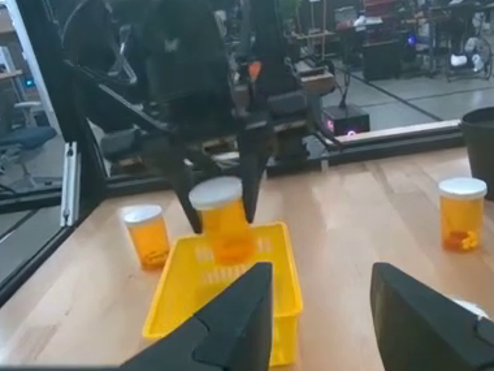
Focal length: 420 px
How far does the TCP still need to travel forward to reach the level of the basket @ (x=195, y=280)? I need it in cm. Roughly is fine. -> 26 cm.
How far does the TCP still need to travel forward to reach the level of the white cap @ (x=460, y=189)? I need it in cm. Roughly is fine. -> 31 cm.
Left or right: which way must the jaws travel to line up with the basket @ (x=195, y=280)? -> Left.
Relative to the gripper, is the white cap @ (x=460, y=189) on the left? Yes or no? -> No.
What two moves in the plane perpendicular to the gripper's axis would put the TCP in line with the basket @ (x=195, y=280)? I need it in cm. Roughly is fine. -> 10 cm left, then 14 cm down.
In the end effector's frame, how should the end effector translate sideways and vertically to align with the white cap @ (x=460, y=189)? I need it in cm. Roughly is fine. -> 16 cm right, then 6 cm down.
